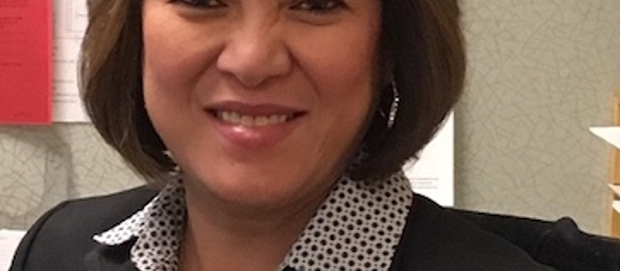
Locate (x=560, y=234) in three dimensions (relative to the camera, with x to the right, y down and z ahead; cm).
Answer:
(21, 8, 122)

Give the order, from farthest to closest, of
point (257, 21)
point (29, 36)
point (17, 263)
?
point (29, 36)
point (17, 263)
point (257, 21)

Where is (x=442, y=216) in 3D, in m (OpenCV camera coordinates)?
(0.10, 0.06, 1.13)

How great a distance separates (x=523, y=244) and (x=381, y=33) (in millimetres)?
273

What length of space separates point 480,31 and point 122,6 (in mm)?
823

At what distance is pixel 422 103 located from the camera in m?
1.10

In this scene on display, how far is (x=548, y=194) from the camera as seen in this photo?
1.89 m

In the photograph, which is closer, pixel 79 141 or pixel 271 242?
pixel 271 242

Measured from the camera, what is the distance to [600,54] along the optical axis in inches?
73.9

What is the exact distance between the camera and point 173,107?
43.0 inches

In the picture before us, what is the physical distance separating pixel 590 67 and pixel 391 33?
0.85 m

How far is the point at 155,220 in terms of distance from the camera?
4.00 ft

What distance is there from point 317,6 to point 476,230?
22 centimetres

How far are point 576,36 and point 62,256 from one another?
840 mm

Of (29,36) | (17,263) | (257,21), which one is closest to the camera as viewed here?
(257,21)

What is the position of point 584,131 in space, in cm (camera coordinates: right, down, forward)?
(35, -1, 188)

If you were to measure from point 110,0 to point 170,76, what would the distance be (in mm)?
96

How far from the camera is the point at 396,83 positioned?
1105 mm

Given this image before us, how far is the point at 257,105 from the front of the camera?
105cm

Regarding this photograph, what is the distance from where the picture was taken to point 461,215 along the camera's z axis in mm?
1204

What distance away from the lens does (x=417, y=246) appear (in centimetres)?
110

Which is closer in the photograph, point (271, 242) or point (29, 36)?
point (271, 242)

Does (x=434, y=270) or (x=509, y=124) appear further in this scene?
(x=509, y=124)
